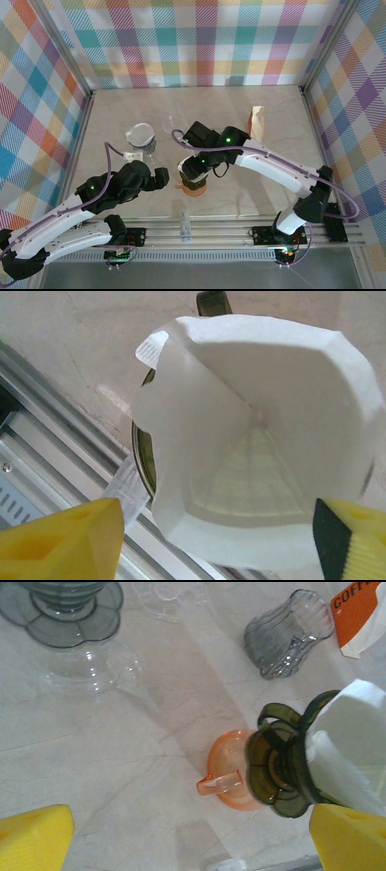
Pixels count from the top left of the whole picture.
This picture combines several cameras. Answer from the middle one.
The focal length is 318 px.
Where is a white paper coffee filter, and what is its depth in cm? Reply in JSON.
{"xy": [258, 434], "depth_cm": 19.7}
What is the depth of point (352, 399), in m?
0.12
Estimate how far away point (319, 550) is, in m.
0.09
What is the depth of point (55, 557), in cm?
6.0
